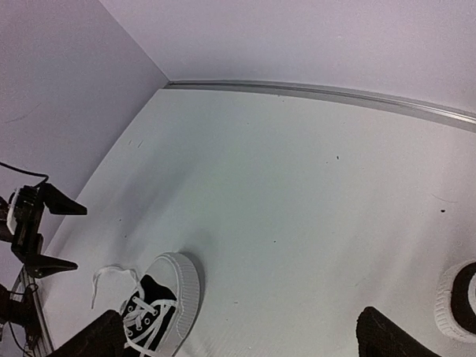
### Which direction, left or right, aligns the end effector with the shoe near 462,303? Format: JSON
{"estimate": "right"}

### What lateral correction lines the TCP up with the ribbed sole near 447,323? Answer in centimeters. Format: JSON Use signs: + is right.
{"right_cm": 17.3}

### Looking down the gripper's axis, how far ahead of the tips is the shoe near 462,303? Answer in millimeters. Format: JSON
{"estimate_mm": 33}

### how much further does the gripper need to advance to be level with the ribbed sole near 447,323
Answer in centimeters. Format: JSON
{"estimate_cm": 3.5}

